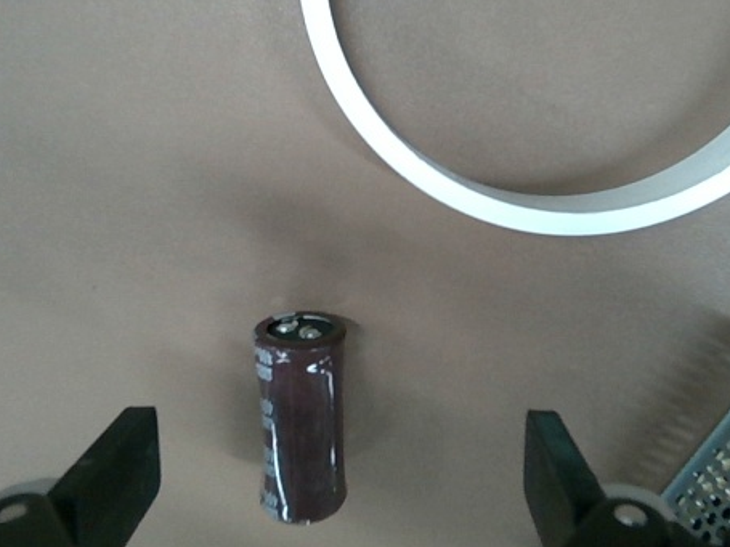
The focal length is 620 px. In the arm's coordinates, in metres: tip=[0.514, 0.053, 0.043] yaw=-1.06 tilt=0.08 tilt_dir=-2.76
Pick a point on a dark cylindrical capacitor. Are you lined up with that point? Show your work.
Dark cylindrical capacitor: pixel (299, 345)
Going straight down, the gripper lands at: (352, 363)
Offset right in the image ≈ -0.014 m
Offset up in the image ≈ 0.016 m
Image right, in the arm's axes = (cos(yaw), sin(yaw)) = (cos(-1.06), sin(-1.06)) = (0.489, -0.872)
Image up, in the arm's axes = (-sin(yaw), cos(yaw)) = (0.872, 0.489)
Move = offset right × image right + offset up × image up = -0.014 × (0.489, -0.872) + 0.016 × (0.872, 0.489) = (0.007, 0.020) m
Target = tip + move = (0.514, 0.053) + (0.007, 0.020) = (0.521, 0.073) m
Length of the move = √(0.007² + 0.020²) = 0.021 m
Lined up (within 0.02 m)? 0.021 ≥ 0.02, so no
